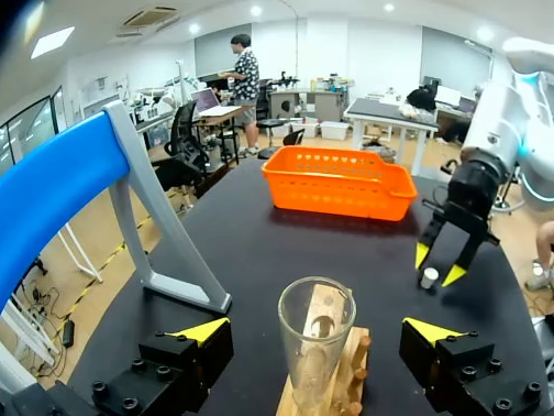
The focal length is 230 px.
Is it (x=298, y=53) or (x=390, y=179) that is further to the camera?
(x=298, y=53)

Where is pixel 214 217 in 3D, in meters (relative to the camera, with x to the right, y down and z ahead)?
(-0.130, 0.017, 0.477)

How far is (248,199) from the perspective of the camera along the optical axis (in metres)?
0.52

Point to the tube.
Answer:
[316, 341]

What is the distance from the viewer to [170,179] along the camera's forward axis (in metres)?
1.50

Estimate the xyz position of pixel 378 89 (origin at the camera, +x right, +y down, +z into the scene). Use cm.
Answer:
(202.5, -260.6, 419.1)

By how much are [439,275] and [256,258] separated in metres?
0.29

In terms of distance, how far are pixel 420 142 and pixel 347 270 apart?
63.77 inches

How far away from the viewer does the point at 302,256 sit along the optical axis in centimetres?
35.7

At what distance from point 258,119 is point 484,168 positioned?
424.7cm

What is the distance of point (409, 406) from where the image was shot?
5.70 inches

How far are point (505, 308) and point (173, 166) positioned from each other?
5.534 feet

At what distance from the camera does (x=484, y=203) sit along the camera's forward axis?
0.673 ft

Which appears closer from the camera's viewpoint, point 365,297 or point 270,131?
point 365,297

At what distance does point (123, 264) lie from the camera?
1.51 m

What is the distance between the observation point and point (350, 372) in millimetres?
185

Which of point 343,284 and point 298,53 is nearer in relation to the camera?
point 343,284

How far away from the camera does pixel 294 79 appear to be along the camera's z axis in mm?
4077
